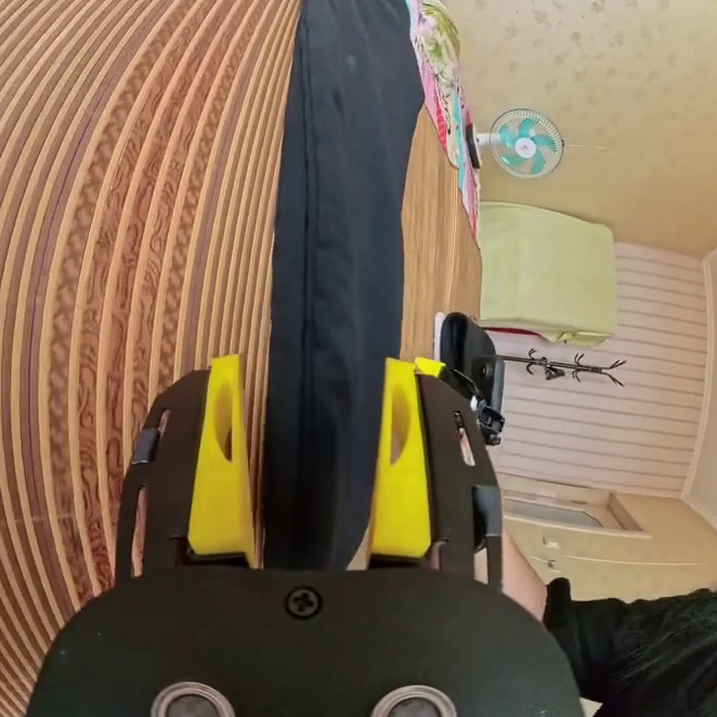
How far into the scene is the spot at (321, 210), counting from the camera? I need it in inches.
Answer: 8.2 in
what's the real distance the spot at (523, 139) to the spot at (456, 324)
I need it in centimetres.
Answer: 118.7 cm
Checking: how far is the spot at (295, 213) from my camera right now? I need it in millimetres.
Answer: 196 mm
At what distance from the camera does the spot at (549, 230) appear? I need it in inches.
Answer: 75.6 in
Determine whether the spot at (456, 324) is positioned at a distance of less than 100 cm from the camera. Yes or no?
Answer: yes
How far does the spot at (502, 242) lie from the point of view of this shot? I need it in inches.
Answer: 81.1 in
